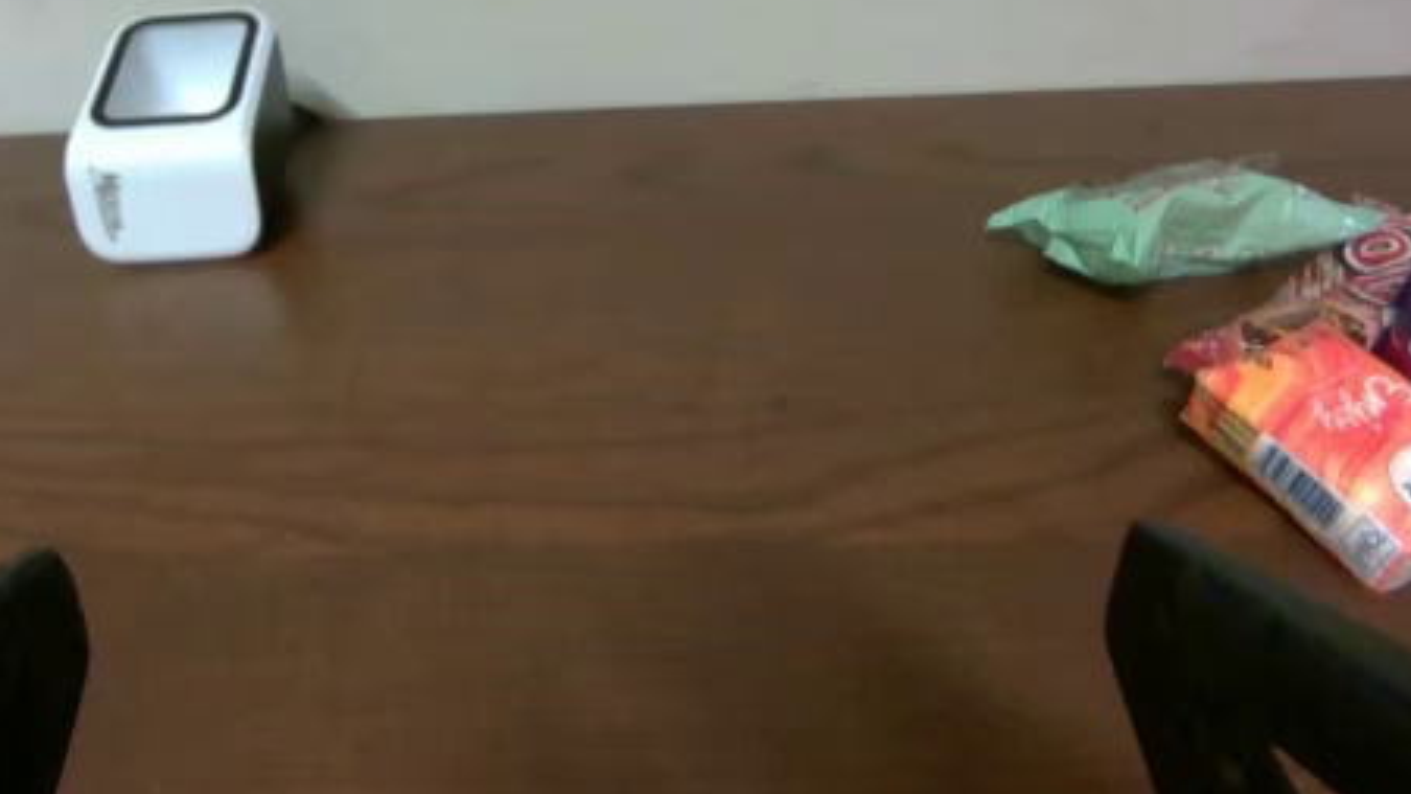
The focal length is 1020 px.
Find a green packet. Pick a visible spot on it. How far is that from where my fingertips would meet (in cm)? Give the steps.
Where the fingertips would meet: at (574, 633), depth ≈ 9.5 cm
Green packet: at (1196, 218), depth ≈ 40.2 cm
Ahead = object depth − fingertip depth = 40.2 − 9.5 = 30.7 cm
Right of the fingertips ≈ 24.6 cm
Down from the fingertips ≈ -5.1 cm
Straight-line distance = √(ahead² + right² + down²) = √(30.7² + 24.6² + (-5.1)²) = 39.7 cm
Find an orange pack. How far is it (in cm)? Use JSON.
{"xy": [1390, 478], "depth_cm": 28.9}
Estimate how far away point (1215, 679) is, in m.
0.081
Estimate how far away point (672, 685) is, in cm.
27.7
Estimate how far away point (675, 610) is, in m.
0.298
